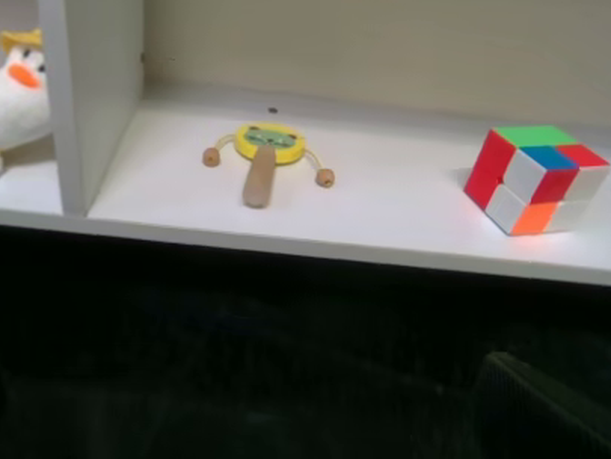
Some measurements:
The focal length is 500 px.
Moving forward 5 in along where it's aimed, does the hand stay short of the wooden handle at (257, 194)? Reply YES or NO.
YES
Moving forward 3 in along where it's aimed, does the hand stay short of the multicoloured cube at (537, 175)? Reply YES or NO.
YES
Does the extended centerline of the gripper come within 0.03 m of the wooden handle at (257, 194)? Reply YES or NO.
NO
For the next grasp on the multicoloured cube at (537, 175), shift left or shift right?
Right
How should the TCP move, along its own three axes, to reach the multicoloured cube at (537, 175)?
Right: 6.4 in; down: 1.6 in; forward: 7.0 in
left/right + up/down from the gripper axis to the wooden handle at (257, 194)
Right: 0.3 in; down: 2.4 in
